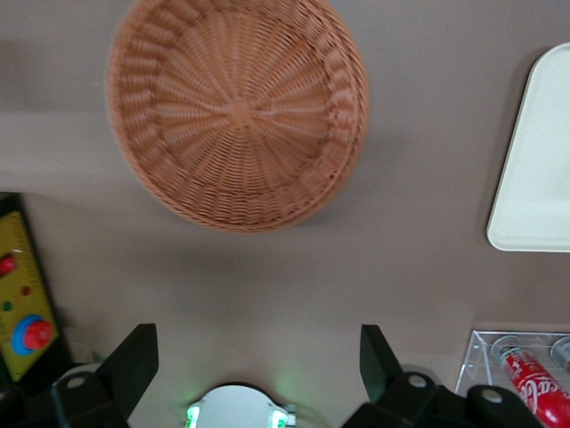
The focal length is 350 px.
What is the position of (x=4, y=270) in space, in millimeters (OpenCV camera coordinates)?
(-382, 70, 465)

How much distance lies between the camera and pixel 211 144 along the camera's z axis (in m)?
0.442

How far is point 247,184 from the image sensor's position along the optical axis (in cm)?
46.0

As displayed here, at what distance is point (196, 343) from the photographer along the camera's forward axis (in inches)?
23.47

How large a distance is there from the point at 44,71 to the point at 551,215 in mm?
690

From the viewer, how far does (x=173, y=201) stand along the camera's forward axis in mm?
433

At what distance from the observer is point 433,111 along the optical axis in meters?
0.425

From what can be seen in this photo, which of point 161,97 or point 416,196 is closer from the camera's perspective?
point 161,97

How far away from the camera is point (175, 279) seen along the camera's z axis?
544mm

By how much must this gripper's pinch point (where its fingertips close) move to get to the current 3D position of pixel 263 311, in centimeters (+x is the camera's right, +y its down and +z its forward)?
(-2.7, 9.9, 39.9)

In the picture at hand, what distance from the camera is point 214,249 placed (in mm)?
518

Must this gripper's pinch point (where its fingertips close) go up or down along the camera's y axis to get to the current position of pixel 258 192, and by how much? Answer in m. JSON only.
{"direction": "up", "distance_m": 0.087}

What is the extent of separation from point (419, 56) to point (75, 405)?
1.456 ft

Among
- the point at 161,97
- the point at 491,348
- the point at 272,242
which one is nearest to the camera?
the point at 161,97

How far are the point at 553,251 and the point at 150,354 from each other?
1.839 feet

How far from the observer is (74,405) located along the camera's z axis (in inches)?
3.69

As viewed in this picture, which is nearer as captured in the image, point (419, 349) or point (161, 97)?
point (161, 97)

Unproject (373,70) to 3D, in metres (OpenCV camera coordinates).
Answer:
(0.102, -0.176, 0.409)

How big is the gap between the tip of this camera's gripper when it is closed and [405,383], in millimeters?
77

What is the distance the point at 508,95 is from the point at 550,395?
39.3 cm

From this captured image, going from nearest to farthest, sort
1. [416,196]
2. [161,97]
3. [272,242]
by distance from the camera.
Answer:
[161,97], [416,196], [272,242]

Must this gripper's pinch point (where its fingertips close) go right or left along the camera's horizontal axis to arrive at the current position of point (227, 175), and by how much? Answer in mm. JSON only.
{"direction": "left", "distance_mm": 67}

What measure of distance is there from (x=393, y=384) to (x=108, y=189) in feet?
1.591

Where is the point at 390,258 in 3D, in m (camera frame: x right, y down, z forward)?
(0.153, 0.059, 0.513)

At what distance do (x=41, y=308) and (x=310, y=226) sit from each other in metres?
0.434

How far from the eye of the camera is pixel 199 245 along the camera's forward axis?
51.7 cm

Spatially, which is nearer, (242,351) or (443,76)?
(443,76)
